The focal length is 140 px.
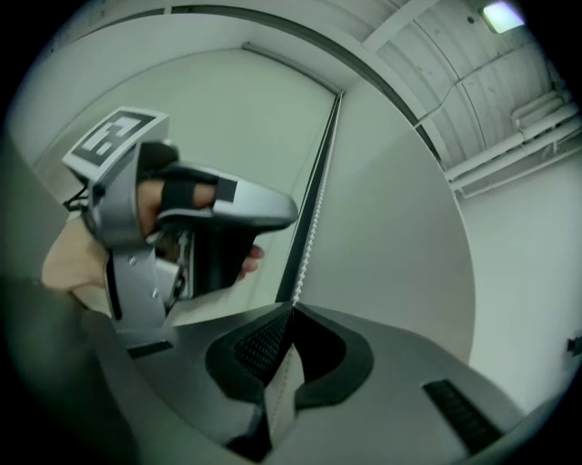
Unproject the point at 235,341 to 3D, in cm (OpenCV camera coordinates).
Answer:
(-2.6, 5.0, 5.1)

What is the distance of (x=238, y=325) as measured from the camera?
6.4 cm

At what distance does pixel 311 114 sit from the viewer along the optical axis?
0.42 meters

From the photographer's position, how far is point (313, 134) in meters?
0.39

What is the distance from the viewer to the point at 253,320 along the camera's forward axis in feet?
0.24

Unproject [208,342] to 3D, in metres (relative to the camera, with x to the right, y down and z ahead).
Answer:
(-0.036, 0.048, 0.045)

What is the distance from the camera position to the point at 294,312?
97mm

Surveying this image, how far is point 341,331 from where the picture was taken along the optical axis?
0.06 metres

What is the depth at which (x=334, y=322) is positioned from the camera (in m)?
0.07

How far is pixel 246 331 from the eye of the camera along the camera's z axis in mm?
61

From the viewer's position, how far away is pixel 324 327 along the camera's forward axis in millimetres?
70

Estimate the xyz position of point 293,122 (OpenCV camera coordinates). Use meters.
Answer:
(0.003, -0.344, 0.358)
